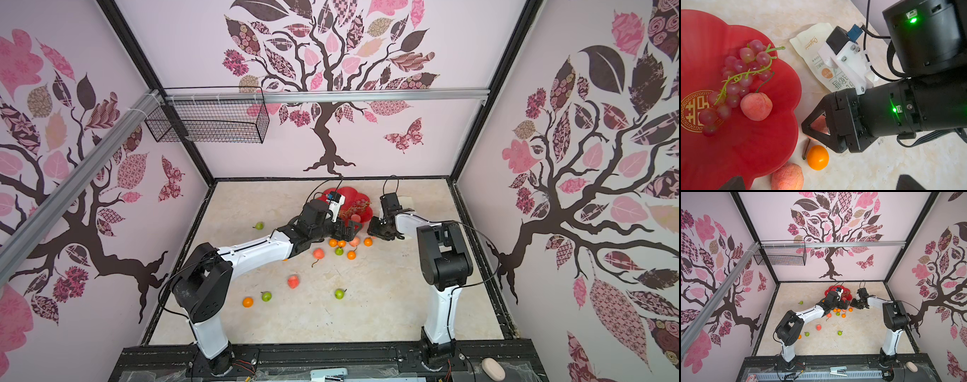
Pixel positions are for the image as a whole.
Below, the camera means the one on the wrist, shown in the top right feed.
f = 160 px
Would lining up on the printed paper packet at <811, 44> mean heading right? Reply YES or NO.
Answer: NO
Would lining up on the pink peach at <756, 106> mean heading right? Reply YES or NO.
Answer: NO
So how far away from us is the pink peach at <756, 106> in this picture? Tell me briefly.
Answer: About 8.4 inches from the camera.
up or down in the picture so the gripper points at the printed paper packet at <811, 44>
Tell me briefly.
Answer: Up, as the camera sees it.
